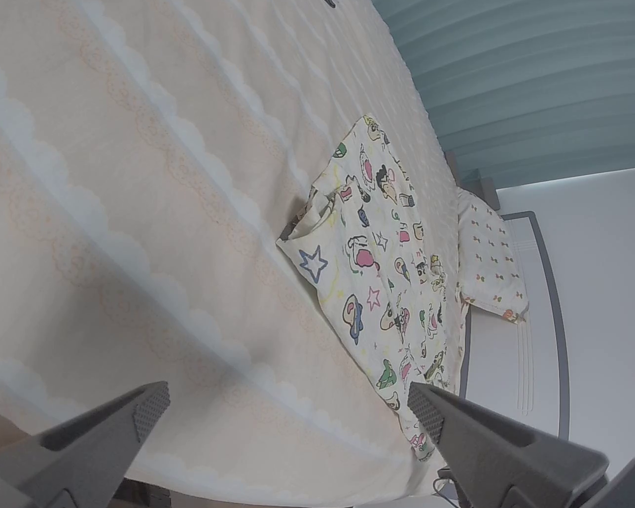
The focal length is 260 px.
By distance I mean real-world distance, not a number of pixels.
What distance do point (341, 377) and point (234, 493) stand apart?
0.464ft

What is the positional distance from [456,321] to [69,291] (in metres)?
1.048

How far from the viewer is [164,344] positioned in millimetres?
112

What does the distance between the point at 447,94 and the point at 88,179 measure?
1.688 meters

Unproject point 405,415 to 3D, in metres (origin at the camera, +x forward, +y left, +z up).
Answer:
(0.337, -0.137, -0.239)

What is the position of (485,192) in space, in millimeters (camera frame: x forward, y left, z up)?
(1517, -1111, 403)

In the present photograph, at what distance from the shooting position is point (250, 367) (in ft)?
0.503

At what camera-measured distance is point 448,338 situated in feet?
2.348

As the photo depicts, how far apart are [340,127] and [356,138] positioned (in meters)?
0.031

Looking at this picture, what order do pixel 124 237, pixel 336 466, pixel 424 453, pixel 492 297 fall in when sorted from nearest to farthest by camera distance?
pixel 124 237 < pixel 336 466 < pixel 424 453 < pixel 492 297

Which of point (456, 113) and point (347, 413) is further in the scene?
point (456, 113)

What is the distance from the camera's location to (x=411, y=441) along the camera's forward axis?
382 millimetres

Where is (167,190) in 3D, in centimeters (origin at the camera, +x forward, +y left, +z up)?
(12.3, 8.1, 3.6)

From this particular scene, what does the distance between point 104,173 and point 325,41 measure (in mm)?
386

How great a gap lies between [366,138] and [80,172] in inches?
13.76

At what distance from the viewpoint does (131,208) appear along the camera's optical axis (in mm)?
106

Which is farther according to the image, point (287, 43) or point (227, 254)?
point (287, 43)

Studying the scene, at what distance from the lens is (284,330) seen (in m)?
0.182

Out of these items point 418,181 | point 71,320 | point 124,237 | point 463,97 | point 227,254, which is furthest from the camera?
point 463,97

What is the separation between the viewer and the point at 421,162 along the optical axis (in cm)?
67.4

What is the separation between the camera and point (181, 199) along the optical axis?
13.0cm

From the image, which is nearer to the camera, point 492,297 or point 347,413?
point 347,413

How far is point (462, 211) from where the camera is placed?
1.188 metres
